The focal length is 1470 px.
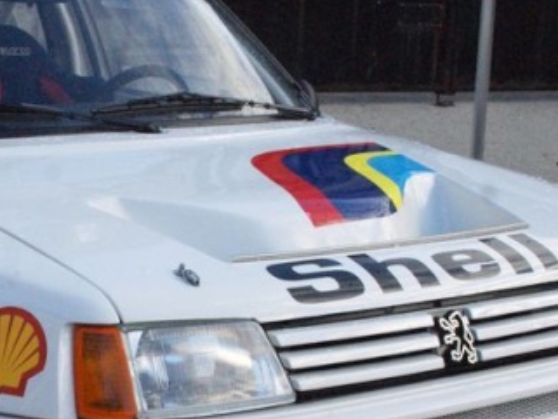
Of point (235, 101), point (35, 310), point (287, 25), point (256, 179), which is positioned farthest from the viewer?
point (287, 25)

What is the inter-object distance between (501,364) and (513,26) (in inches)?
384

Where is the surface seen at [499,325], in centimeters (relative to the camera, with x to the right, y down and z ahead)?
(50, 27, 337)

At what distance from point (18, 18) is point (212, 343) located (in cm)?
171

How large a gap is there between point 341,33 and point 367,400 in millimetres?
9204

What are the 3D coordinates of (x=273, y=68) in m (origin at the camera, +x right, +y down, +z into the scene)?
(-0.02, -0.46, 4.87)

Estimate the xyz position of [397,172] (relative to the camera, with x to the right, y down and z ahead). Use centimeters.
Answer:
(31, -10, 397)

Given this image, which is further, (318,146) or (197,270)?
(318,146)

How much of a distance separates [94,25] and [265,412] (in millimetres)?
1881

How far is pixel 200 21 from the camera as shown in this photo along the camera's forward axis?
4768 millimetres

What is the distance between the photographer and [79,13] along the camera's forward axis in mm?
4504

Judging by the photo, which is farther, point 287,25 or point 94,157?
point 287,25

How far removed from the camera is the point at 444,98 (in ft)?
40.3

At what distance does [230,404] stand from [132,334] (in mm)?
246

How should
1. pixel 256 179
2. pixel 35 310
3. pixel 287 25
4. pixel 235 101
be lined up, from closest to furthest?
pixel 35 310, pixel 256 179, pixel 235 101, pixel 287 25

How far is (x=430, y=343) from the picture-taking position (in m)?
3.24

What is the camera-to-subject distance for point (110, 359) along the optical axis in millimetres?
2925

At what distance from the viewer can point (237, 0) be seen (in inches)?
463

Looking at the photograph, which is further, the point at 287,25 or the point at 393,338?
the point at 287,25

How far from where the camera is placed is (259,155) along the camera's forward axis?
13.4 feet

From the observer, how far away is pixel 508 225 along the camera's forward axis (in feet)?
12.2

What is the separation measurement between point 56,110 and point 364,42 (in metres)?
8.19

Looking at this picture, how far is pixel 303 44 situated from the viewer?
12.0m
